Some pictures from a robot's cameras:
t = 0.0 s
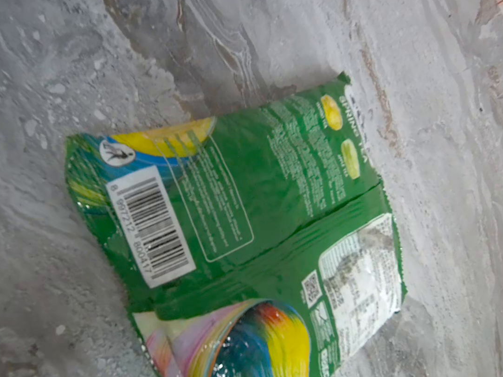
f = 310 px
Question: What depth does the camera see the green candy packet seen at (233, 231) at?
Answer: 115 mm

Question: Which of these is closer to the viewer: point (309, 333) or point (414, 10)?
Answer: Point (309, 333)

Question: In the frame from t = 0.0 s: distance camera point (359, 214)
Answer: 159 mm

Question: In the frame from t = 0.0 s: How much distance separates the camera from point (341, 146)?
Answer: 157 mm

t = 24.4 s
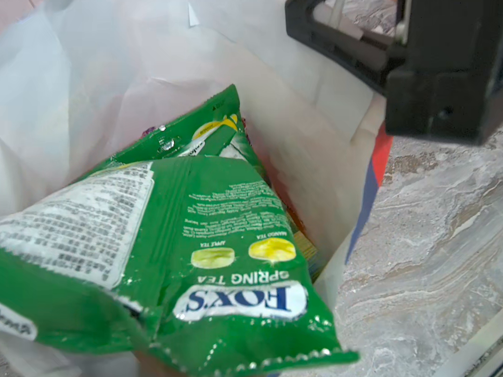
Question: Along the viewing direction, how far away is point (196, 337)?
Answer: 90 mm

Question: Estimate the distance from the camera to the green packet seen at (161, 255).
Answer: 115 mm

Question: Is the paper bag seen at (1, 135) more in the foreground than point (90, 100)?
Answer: Yes

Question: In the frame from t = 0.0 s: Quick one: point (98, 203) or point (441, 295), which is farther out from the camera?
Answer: Point (441, 295)

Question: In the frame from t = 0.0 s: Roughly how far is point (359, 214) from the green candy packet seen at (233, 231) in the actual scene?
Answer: 75 mm

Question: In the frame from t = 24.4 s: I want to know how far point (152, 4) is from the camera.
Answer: 201 mm

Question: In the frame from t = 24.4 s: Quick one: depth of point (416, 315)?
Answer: 348 mm

